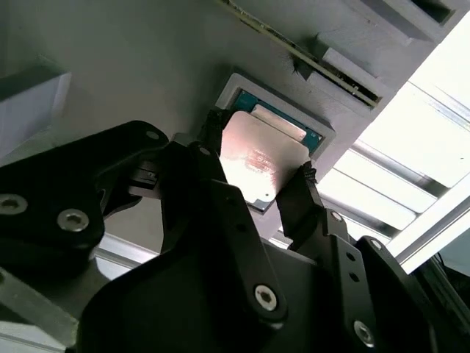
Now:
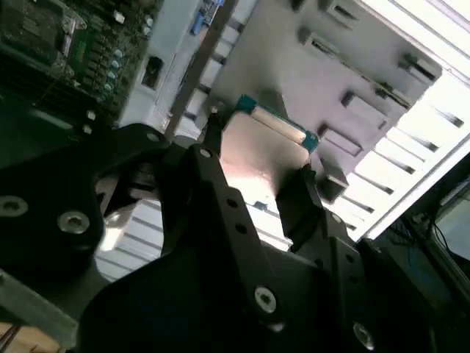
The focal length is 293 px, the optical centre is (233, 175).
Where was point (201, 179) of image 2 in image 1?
on the gripper
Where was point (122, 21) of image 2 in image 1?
out of view
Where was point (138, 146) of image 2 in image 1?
on the gripper
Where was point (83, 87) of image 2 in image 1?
out of view
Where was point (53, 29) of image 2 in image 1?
out of view
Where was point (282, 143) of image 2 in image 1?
moved
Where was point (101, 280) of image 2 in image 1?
on the gripper
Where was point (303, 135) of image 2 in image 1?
moved
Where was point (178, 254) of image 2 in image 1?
on the gripper
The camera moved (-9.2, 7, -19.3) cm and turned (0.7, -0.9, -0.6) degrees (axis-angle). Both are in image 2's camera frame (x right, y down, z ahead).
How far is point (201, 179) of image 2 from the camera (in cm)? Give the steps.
Match in image 1: it moves with the camera, so can't triangulate
Depth ≈ 9.2 cm
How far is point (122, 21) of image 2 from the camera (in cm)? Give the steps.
Match in image 1: out of view, so can't triangulate
Depth ≈ 30.0 cm
